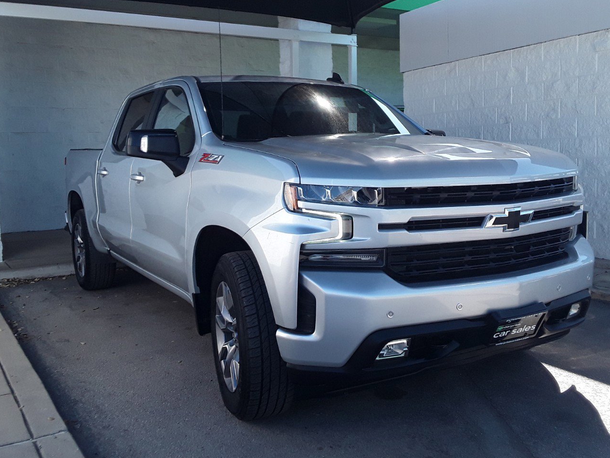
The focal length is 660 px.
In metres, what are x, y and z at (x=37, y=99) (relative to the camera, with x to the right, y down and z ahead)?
(-4.13, -2.00, 10.28)

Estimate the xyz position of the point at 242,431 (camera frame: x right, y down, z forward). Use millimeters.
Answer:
(-319, 1038, 3413)

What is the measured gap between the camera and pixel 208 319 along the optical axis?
385 cm

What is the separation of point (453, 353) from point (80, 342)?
9.97 feet

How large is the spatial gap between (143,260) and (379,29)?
12.6 metres

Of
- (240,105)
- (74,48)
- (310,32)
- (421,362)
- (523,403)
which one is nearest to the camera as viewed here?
(421,362)

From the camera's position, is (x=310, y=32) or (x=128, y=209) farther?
(x=310, y=32)

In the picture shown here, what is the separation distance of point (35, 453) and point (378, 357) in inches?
63.8

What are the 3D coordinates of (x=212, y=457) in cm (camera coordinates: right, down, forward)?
(-43, 108, 315)

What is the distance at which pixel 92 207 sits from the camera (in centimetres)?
597

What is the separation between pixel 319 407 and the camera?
12.1ft

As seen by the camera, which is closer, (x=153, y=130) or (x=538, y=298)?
(x=538, y=298)

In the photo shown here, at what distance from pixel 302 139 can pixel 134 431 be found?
1850mm

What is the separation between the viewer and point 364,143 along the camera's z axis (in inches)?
145

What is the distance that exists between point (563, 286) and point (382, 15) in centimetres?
1097

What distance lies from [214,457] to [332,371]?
0.74 m

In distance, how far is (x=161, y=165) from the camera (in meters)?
4.37

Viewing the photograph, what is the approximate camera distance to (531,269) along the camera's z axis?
3.29m

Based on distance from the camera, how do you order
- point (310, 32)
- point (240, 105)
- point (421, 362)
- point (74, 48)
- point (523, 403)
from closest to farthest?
1. point (421, 362)
2. point (523, 403)
3. point (240, 105)
4. point (310, 32)
5. point (74, 48)

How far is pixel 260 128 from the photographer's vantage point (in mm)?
4196

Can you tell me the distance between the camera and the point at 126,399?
3.88m

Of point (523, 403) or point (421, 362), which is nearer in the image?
point (421, 362)

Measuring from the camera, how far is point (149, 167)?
4.57m
